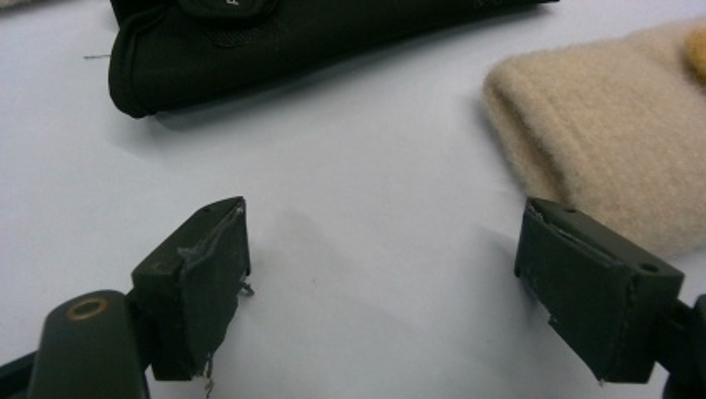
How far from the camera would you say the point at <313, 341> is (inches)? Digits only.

4

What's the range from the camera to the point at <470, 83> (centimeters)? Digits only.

14

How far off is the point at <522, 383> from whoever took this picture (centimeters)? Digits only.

9

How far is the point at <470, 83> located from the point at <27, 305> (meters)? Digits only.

0.16

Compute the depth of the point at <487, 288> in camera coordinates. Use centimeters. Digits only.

10

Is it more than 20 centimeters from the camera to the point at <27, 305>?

No

